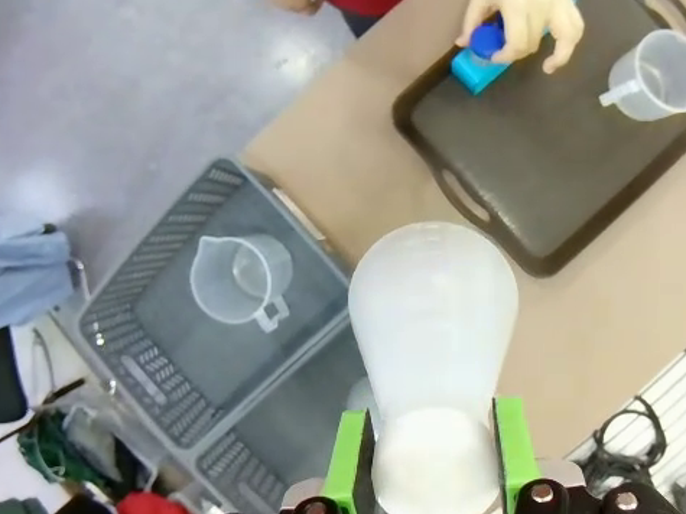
Q1. how far point (119, 150) from the point near (433, 328)
(Unit: inches) No need to be exact. Digits only.
A1. 69

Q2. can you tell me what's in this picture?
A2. a gripper with green fingers holds a whitish translucent container above a table with a gray basket and a dark tray, while someone's hand holds something with a blue top.

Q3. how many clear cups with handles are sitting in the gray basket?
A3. just one

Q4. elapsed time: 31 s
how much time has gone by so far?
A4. 31 seconds have gone by.

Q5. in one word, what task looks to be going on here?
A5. sorting

